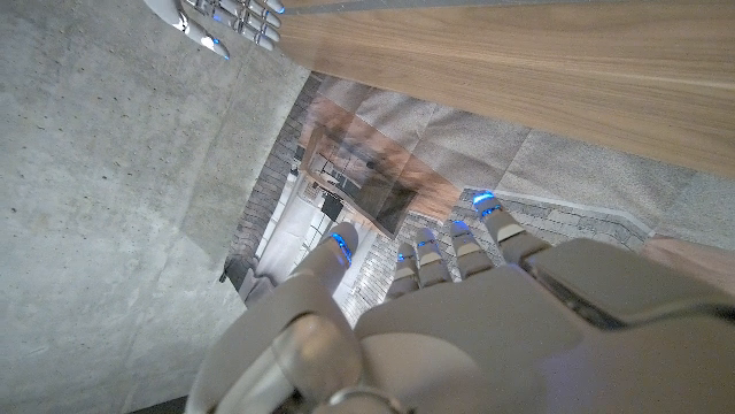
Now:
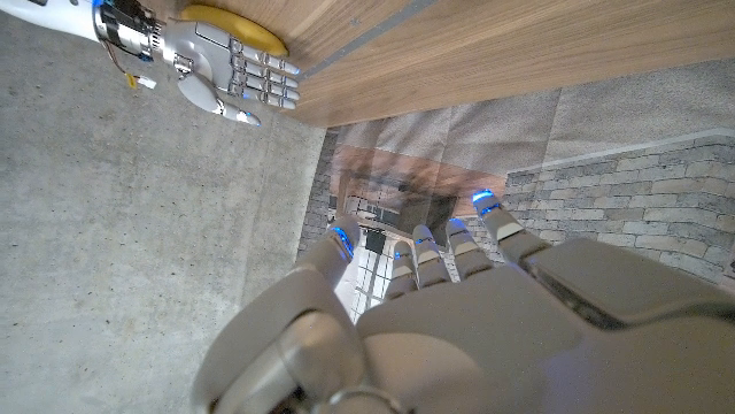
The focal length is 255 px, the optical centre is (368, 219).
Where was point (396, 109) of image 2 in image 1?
[384, 84]
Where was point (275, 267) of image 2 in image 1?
[225, 200]
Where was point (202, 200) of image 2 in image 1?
[152, 106]
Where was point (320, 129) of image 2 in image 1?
[304, 69]
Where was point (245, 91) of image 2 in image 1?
[216, 12]
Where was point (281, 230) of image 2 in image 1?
[239, 164]
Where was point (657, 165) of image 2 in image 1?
[576, 224]
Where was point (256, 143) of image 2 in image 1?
[228, 60]
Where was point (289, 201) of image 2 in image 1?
[254, 136]
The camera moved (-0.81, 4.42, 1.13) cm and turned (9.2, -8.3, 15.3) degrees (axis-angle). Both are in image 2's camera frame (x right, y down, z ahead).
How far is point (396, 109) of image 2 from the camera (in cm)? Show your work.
In image 1: (384, 84)
Lens distortion: small, but non-square pixels can throw off triangulation
Depth ≈ 68.7 cm
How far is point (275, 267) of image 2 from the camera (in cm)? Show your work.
In image 1: (225, 200)
Lens distortion: small
With the camera's turn undone = (225, 200) rotated by (-9.2, 8.3, -15.3) degrees = (274, 272)
Parallax in y = 272 − 267 = 5 px, too small to triangulate
Depth ≈ 102.6 cm
